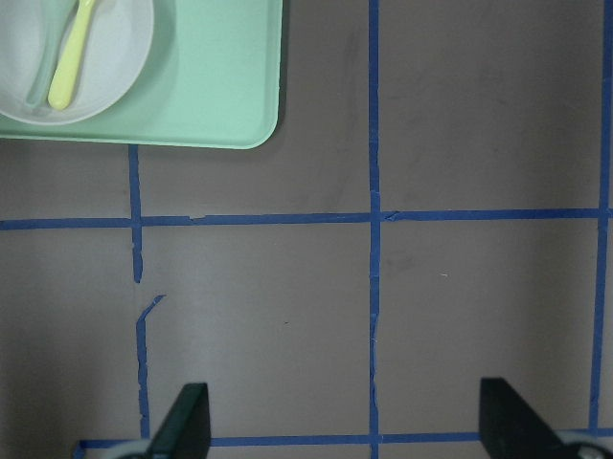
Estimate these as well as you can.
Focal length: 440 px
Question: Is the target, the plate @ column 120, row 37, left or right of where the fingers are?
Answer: Hmm, left.

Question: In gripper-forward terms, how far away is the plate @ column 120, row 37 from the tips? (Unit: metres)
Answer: Roughly 0.297 metres ahead of the tips.

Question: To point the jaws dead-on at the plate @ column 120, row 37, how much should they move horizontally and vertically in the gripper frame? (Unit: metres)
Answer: Move 0.199 metres to the left and 0.218 metres up.

